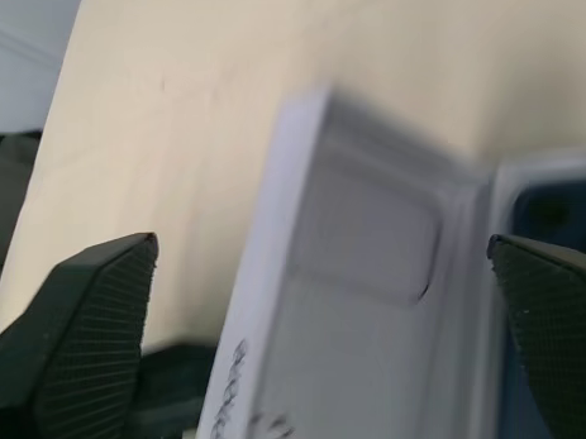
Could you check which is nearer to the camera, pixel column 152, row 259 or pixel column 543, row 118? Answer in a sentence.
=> Between pixel column 543, row 118 and pixel column 152, row 259, the nearer to the camera turns out to be pixel column 152, row 259.
